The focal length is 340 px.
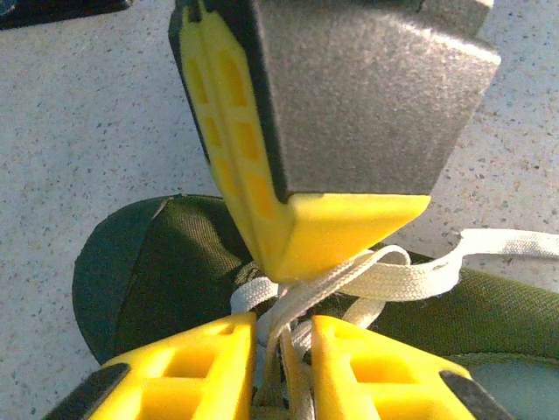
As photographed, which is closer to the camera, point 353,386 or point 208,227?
point 353,386

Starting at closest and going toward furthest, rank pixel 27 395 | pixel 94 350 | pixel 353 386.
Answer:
1. pixel 353 386
2. pixel 94 350
3. pixel 27 395

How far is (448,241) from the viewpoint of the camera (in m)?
0.170

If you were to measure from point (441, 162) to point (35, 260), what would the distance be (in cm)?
24.2

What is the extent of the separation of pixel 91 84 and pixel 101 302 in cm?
19.7

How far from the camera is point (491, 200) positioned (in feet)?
0.568

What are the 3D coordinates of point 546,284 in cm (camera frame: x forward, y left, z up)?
(15.4, -12.2, -3.4)

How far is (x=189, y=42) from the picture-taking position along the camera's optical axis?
0.075 m

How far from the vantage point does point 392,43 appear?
5.5 cm

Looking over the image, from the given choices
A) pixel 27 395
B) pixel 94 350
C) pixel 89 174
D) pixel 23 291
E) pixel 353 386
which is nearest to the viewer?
pixel 353 386

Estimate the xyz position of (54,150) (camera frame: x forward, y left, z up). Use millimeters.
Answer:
(250, 166, 44)

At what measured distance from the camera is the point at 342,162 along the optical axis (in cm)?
5.9

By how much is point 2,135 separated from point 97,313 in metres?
0.209

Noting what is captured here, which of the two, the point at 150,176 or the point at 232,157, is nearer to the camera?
the point at 232,157

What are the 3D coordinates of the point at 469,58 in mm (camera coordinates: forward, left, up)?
(63, -36, 29)

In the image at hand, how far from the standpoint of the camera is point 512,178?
0.176 meters

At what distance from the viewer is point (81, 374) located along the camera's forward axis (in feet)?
0.594

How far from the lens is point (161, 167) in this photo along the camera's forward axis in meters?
0.224

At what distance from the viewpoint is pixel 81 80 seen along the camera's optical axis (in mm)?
274

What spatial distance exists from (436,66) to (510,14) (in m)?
0.220

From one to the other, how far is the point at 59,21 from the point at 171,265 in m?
0.308

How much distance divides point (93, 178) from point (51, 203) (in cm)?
3.3

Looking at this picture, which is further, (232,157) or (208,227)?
(208,227)
